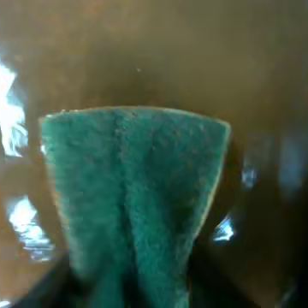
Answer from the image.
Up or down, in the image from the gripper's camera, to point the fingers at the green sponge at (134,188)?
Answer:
up
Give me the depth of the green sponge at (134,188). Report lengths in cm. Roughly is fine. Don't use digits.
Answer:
nine centimetres
